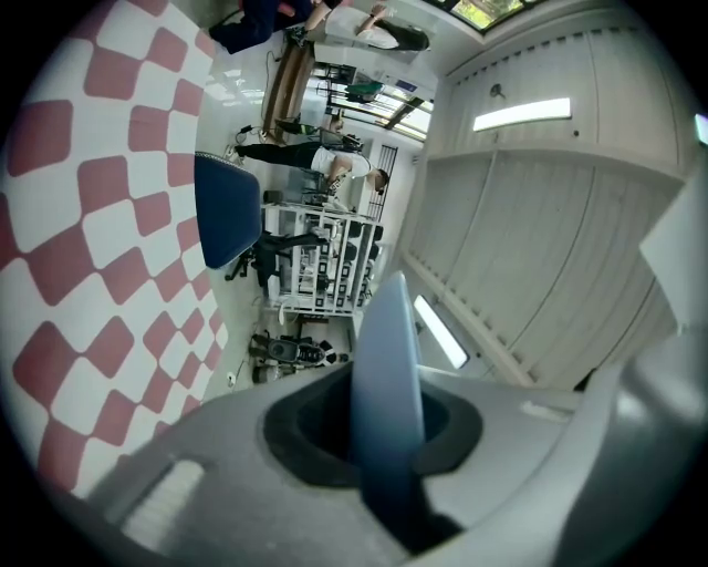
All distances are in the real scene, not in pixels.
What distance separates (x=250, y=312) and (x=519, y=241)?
3.81 meters

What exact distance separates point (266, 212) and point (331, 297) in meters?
2.06

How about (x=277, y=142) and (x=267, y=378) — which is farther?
(x=267, y=378)

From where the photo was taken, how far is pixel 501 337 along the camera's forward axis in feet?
5.04

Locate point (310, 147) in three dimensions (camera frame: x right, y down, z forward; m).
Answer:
(-0.543, -1.348, 1.380)

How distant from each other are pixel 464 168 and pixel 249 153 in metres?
2.98

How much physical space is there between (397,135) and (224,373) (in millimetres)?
8108

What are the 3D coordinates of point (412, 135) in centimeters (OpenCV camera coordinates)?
(181.4, -558.5, 507.7)

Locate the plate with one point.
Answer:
(389,367)

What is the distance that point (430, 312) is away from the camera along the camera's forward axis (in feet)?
7.33

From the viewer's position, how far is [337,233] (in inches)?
113.22

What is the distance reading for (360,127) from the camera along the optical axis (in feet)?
15.87

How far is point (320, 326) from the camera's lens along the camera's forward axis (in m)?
5.64

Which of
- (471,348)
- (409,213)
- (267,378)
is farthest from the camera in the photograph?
(409,213)

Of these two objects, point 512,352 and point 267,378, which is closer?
point 512,352

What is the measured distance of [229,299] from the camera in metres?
1.75

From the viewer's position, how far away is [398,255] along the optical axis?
3809 mm

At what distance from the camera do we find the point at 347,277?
3.34 meters
